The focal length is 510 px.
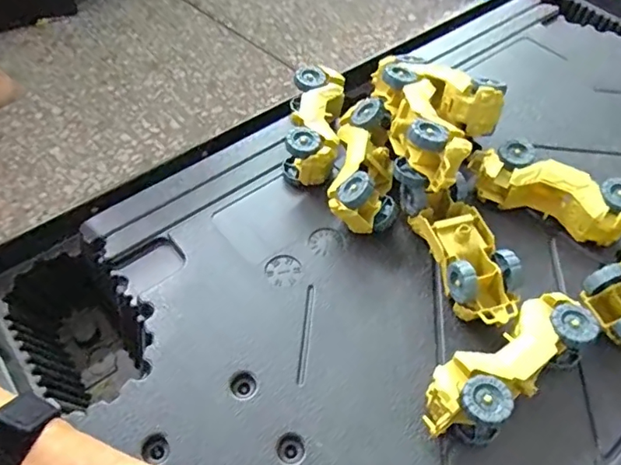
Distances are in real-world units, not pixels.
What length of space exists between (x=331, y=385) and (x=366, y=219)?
6.81 inches

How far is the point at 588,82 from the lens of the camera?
2.383 feet

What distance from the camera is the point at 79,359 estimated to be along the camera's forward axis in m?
0.61

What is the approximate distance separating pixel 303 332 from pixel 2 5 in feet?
3.20

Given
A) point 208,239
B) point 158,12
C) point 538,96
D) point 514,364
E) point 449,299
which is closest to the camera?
point 514,364

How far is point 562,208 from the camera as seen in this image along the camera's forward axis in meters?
0.55

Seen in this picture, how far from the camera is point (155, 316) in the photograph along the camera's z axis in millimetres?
505

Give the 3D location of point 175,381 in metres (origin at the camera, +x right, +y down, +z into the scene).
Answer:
(-0.124, 0.137, 0.467)

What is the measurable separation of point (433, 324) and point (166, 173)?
354mm

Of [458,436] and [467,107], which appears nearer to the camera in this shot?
[458,436]

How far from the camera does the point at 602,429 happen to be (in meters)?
0.44

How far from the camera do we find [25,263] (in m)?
0.58

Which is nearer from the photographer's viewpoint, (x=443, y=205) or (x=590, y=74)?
(x=443, y=205)

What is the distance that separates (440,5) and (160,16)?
0.59m

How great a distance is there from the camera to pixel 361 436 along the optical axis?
16.99 inches

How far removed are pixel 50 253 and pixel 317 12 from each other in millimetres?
743

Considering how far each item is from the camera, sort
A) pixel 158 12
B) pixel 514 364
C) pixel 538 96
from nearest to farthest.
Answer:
pixel 514 364
pixel 538 96
pixel 158 12

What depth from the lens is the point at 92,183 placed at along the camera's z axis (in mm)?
807

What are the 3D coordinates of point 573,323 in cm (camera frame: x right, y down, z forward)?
(22.7, 7.9, 43.9)

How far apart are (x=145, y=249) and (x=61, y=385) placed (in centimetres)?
16.6

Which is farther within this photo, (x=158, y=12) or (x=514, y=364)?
(x=158, y=12)

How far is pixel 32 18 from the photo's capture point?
1.09 m

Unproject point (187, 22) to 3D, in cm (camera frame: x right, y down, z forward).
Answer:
(-25.3, -43.4, 105.1)
